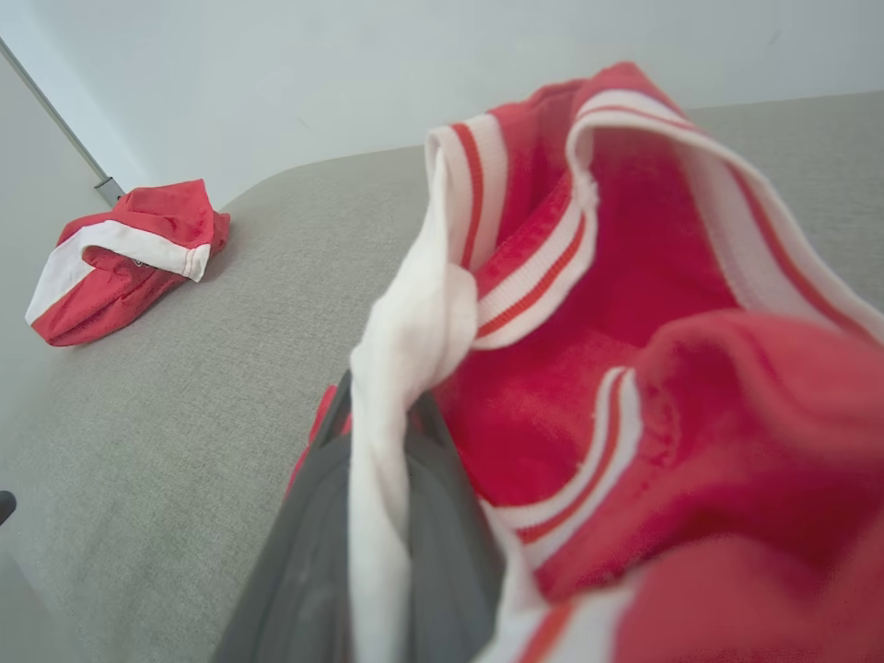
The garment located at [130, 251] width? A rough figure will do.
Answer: 3 inches
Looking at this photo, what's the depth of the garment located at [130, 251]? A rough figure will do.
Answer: 14 inches
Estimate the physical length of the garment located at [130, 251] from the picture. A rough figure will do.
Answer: 7 inches
